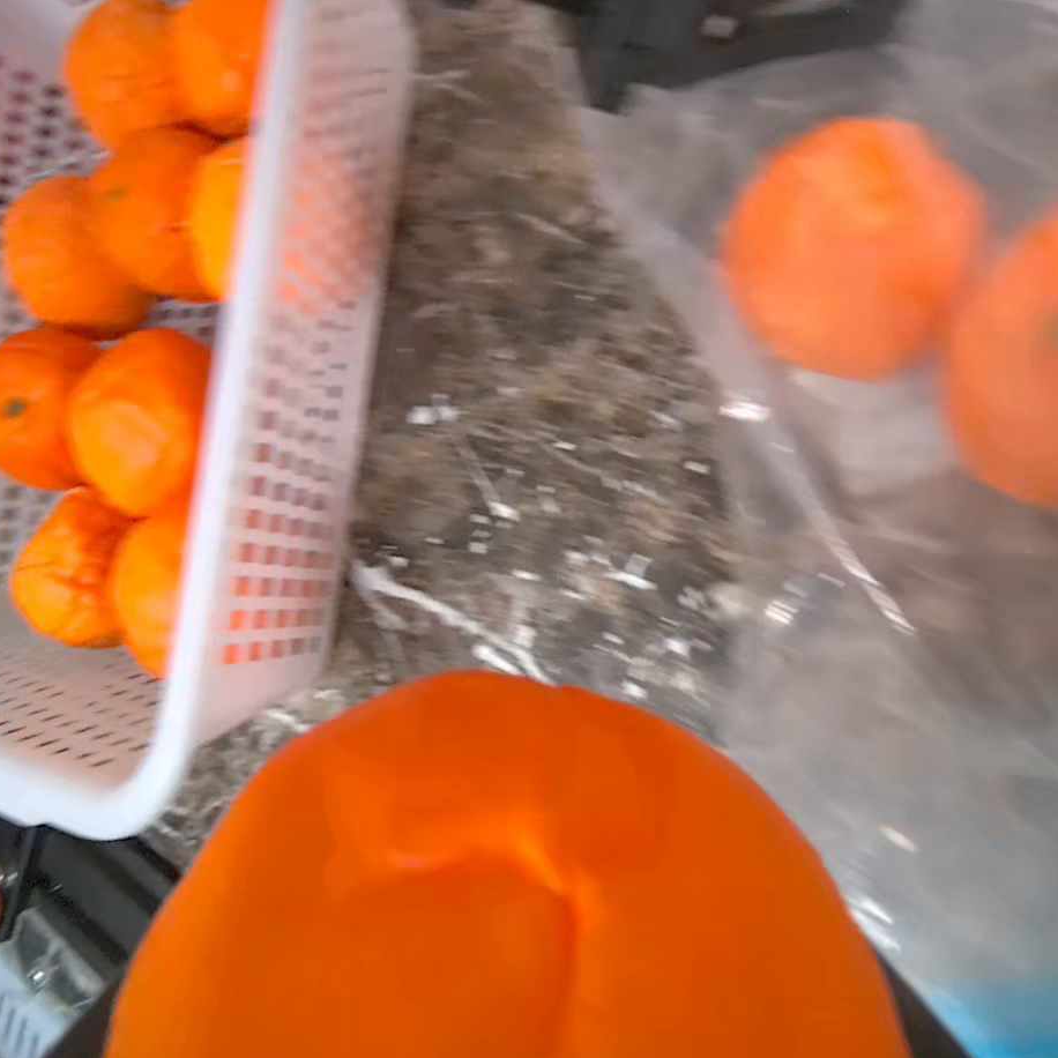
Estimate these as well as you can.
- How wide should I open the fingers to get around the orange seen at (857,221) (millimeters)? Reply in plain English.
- A gripper closing on the orange seen at (857,221) needs an opening of about 64 mm.
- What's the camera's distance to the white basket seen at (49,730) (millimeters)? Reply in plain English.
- From the viewpoint of this photo, the white basket seen at (49,730) is 290 mm away.
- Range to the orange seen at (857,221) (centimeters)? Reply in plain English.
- The orange seen at (857,221) sits 20.5 cm from the camera.
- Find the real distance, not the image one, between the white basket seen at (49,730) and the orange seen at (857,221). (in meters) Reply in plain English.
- The distance from the white basket seen at (49,730) to the orange seen at (857,221) is 0.315 m.
